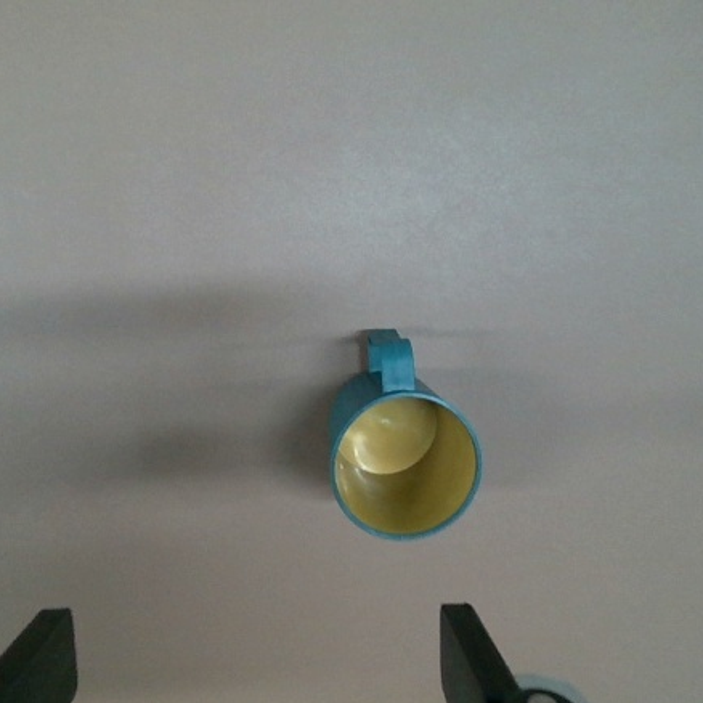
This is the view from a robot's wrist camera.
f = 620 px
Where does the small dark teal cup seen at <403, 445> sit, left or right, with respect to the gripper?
right
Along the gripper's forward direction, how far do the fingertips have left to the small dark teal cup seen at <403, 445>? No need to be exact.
~26 cm
